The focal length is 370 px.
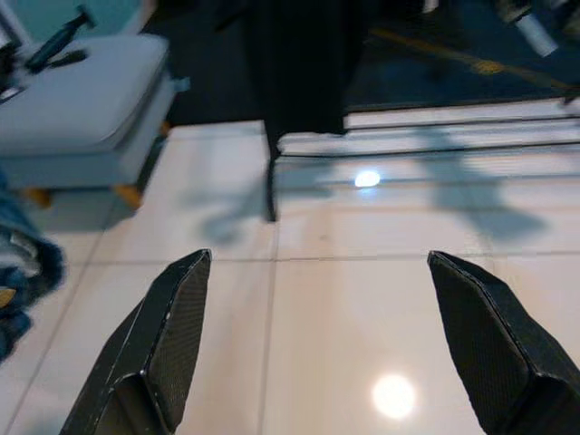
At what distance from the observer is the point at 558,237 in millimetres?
925

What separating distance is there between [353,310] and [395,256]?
18.7 centimetres

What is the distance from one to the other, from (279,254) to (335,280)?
0.575 ft

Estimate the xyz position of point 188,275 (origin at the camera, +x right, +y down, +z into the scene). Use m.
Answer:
(-0.026, 0.016, 0.092)

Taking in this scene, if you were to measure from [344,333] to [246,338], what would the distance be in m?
0.235

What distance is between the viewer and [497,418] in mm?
75

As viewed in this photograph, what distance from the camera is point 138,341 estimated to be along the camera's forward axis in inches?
2.88

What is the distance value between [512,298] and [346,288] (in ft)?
2.898

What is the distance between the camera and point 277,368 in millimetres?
840

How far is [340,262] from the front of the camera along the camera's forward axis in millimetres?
996

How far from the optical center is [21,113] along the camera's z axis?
939 millimetres

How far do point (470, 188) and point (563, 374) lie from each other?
1.123 metres

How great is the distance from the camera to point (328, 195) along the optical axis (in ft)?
3.764

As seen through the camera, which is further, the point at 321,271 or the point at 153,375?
the point at 321,271

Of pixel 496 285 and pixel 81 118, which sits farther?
pixel 81 118

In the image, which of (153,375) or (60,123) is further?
(60,123)

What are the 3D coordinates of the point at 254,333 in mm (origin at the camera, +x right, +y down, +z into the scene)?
(-86, 294, 893)

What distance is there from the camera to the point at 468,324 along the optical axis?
8.9 centimetres

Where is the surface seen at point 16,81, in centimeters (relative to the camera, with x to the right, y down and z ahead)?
(-76.6, -36.7, 103.2)

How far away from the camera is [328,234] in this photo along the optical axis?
1.061m
